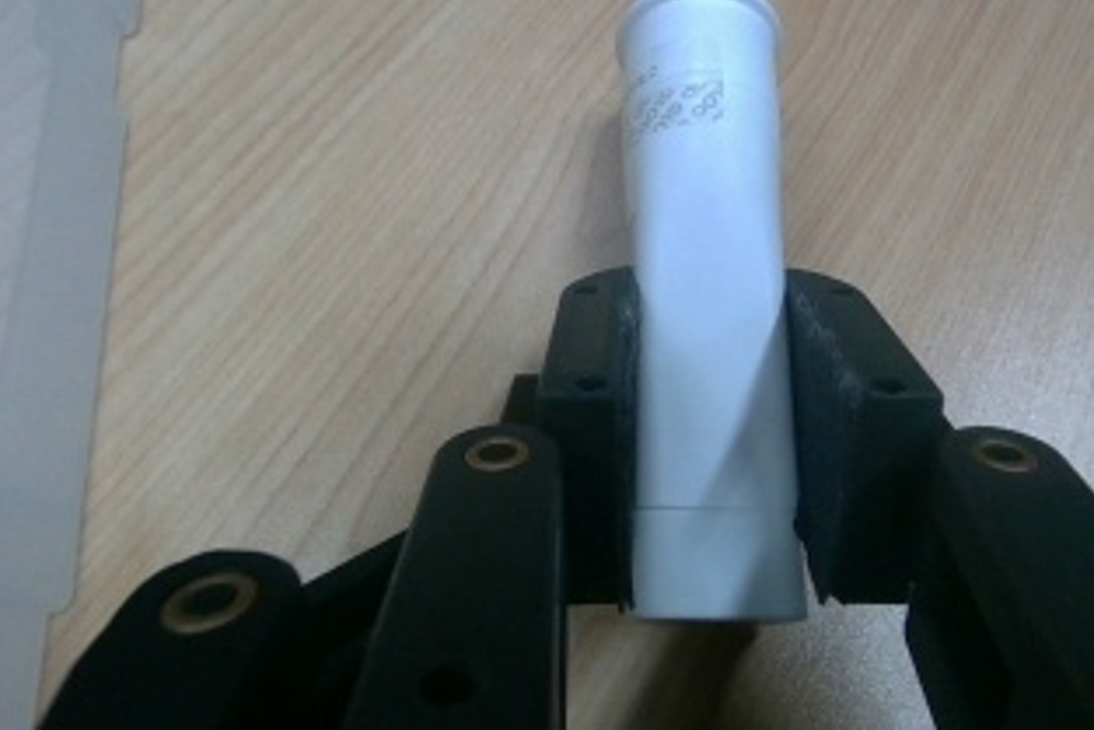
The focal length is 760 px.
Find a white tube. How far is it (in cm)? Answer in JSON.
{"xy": [700, 295], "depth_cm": 9.2}
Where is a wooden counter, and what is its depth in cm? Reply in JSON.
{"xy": [1081, 155], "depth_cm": 13.6}
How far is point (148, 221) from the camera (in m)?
0.129
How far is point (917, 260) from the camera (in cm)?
12.6
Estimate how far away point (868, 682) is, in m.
0.099
